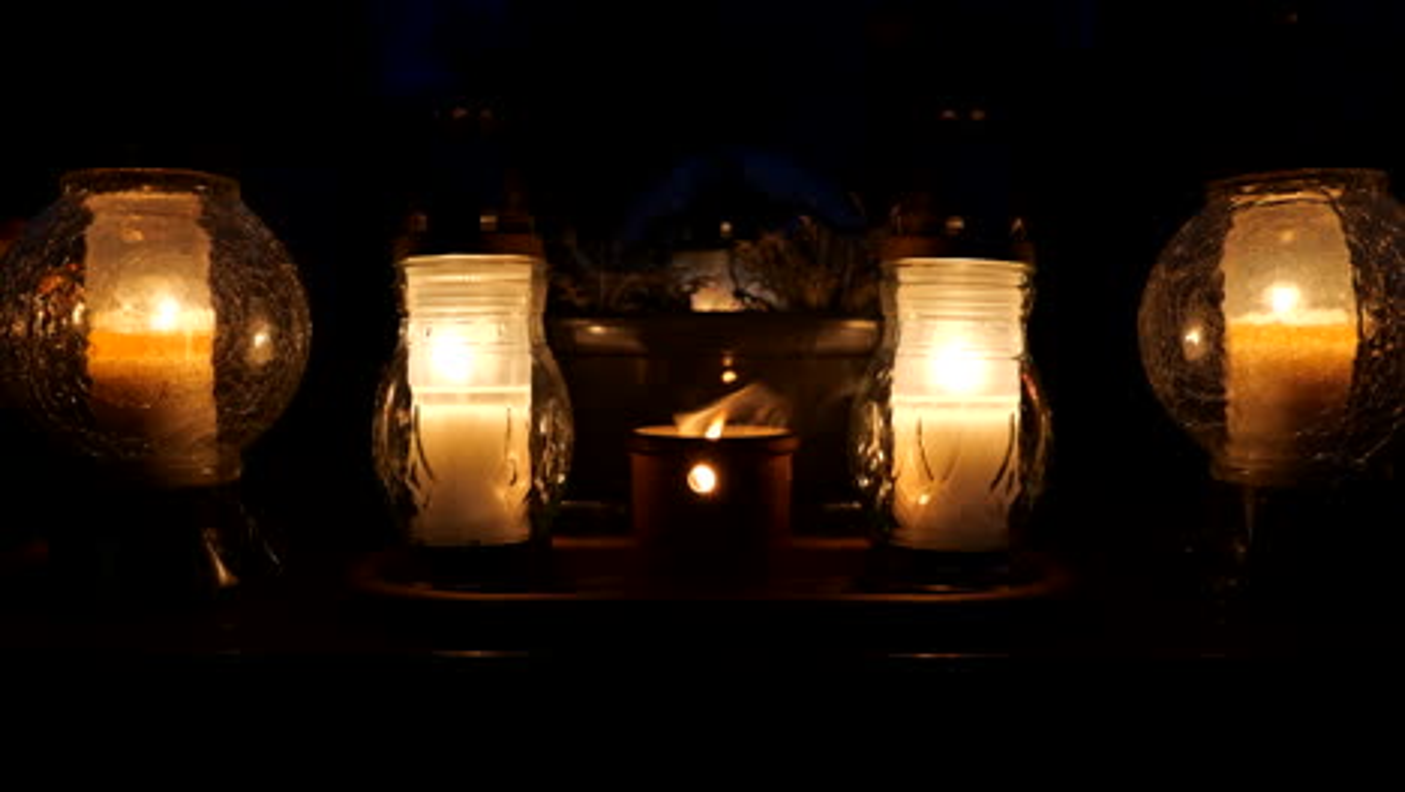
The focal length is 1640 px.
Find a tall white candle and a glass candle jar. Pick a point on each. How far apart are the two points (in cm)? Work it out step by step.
Tall white candle: pixel (472, 433), depth ~ 89.7 cm
Glass candle jar: pixel (472, 418), depth ~ 89.7 cm
Offset in the image plane ~ 0.8 cm
Depth offset = 89.7 - 89.7 = 0.0 cm
Total distance = sqrt(offset in the image plane**2 + depth offset**2) = sqrt(0.8**2 + 0.0**2) = 0.8 cm
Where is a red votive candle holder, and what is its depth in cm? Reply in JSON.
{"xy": [710, 505], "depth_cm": 89.8}
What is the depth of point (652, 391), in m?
1.07
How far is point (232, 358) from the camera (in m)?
0.93
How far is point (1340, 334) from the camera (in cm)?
88.6
